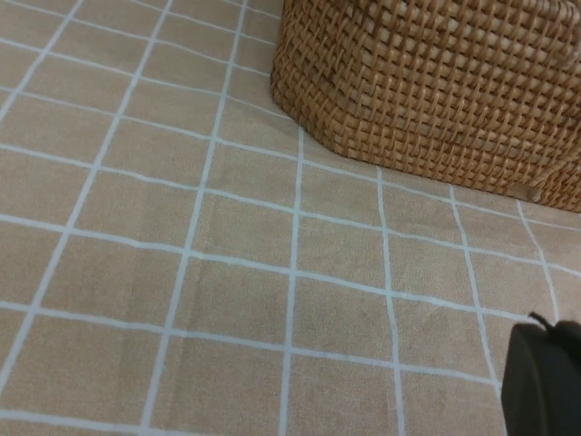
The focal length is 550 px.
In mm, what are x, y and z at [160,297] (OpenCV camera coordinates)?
(-51, 32, 222)

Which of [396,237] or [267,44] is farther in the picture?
[267,44]

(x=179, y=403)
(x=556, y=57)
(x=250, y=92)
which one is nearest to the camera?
(x=179, y=403)

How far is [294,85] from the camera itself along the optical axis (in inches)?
12.46

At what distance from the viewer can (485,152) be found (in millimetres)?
305

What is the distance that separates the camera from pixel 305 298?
243mm

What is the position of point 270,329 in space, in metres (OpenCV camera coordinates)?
(-0.008, 0.046, 0.227)

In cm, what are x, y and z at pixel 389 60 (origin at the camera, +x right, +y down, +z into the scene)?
(4.9, -7.7, 26.7)

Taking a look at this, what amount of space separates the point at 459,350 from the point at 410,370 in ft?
0.105

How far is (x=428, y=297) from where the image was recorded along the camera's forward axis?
268 millimetres

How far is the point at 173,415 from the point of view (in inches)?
7.52

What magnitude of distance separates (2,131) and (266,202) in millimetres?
122

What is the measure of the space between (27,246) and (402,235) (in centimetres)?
17.8

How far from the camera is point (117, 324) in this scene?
208mm

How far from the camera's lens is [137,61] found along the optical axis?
1.070 feet

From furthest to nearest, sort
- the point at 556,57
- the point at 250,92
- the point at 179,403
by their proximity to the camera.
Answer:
the point at 250,92 → the point at 556,57 → the point at 179,403

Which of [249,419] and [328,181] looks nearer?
[249,419]

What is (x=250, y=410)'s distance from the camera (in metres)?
0.200

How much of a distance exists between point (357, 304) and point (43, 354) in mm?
128

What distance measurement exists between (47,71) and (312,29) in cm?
13.9

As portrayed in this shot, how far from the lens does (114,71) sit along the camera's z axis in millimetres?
312

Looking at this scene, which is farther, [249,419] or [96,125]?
[96,125]

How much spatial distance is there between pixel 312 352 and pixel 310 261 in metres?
0.049
